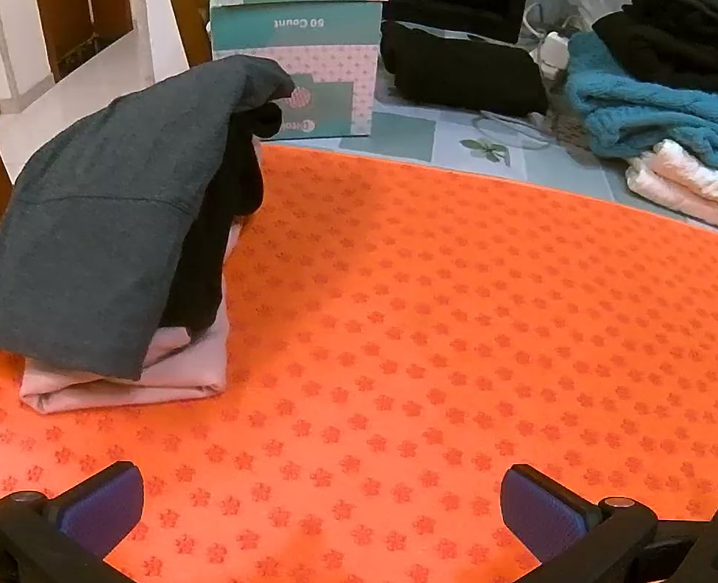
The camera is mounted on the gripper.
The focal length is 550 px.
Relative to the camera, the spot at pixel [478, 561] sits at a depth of 265 mm.
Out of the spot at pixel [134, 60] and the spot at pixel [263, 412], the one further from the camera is the spot at pixel [134, 60].
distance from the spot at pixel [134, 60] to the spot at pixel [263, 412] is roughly 3061 mm
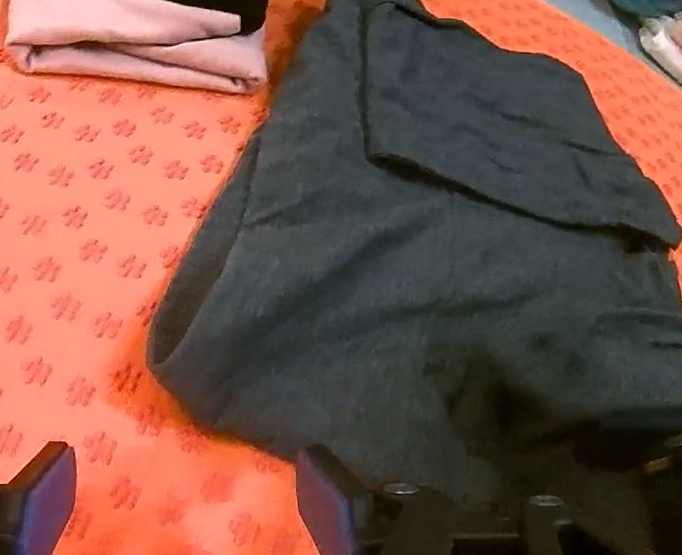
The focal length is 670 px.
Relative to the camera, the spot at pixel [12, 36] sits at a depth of 280 mm.
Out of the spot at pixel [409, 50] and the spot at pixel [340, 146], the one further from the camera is the spot at pixel [409, 50].
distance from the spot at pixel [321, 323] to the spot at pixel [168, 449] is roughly 79 mm
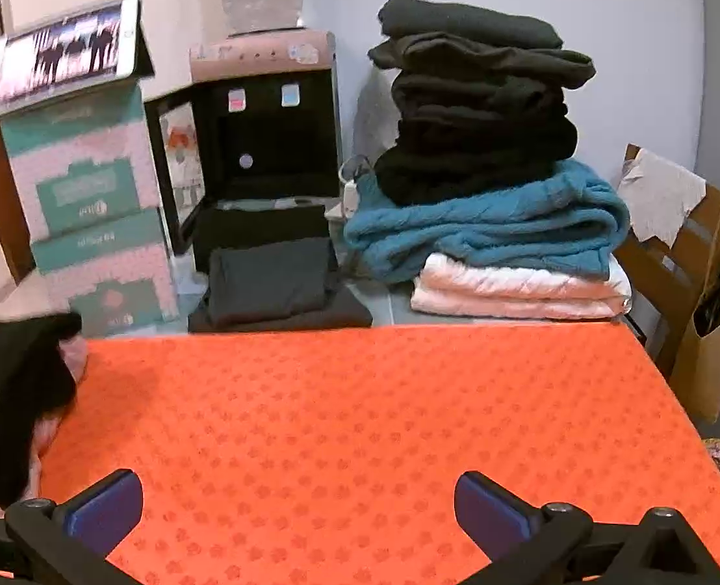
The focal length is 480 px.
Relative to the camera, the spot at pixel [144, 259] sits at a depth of 537 mm.
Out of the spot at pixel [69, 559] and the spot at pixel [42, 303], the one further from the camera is the spot at pixel [42, 303].
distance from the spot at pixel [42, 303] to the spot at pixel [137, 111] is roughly 2448 mm
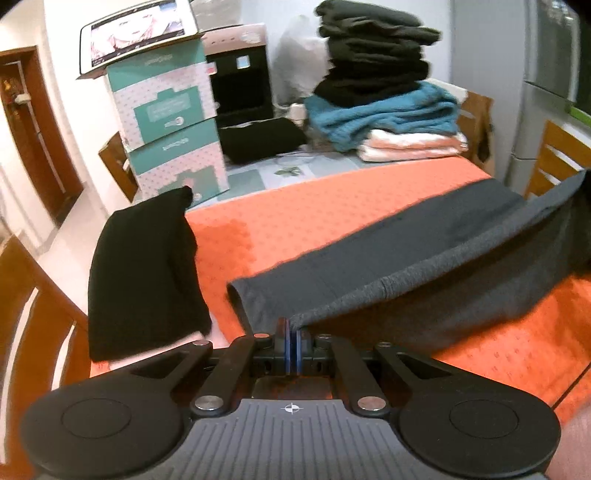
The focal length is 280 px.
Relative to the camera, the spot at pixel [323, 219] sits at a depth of 430 mm.
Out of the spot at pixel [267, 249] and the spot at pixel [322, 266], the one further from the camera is the spot at pixel [267, 249].
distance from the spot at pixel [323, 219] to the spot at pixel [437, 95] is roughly 393 mm
